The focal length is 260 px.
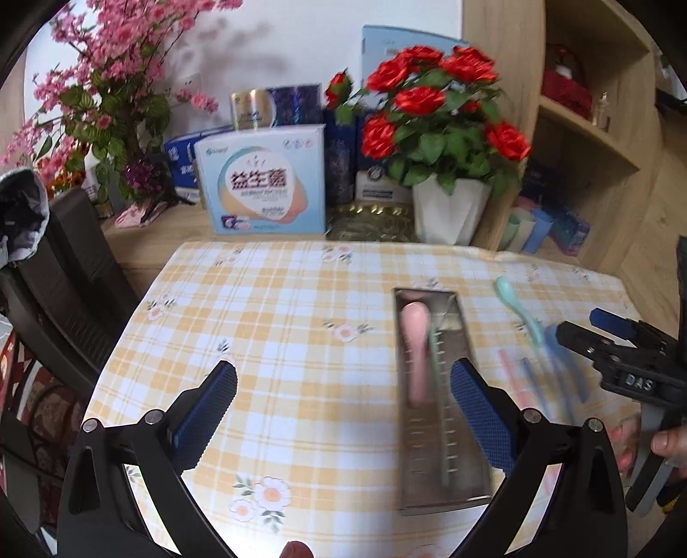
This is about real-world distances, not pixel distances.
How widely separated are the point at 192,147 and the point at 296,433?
0.775m

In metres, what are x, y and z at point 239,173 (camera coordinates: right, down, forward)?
(-0.211, -0.231, 0.485)

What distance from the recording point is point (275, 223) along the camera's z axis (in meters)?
0.569

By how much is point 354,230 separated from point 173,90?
0.765 m

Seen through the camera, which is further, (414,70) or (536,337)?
(536,337)

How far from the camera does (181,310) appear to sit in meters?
0.373

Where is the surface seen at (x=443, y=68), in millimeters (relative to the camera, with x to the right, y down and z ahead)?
(136, -290, 244)

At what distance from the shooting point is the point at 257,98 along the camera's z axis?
1.529ft

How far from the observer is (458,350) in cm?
33.0

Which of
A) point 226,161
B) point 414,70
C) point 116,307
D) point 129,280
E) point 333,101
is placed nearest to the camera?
point 414,70

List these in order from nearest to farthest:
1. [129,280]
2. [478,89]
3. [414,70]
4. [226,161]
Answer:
[478,89] → [414,70] → [226,161] → [129,280]

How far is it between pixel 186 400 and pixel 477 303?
432 millimetres

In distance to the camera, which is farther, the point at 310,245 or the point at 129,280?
the point at 129,280

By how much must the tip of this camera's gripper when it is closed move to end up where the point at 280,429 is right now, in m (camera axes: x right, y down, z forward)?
(-0.067, 0.123, 0.124)

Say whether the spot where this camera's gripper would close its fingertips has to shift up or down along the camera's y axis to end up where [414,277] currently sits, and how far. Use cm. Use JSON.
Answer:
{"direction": "up", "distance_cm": 4.9}

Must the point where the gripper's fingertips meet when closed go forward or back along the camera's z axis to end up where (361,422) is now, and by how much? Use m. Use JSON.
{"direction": "forward", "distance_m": 0.133}

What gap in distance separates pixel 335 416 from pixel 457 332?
0.193m

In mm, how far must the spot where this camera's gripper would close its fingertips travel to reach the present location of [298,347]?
219

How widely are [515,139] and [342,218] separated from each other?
1.448 feet

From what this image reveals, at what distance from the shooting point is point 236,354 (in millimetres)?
322

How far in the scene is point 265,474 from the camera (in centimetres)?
21.3

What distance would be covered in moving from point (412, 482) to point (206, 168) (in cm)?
63.4

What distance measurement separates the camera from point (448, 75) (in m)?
0.250

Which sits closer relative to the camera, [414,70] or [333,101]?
[414,70]

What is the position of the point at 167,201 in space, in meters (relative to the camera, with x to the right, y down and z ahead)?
(-0.586, -0.281, 0.716)

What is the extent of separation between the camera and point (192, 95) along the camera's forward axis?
1.630 feet

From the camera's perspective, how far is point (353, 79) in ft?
1.849
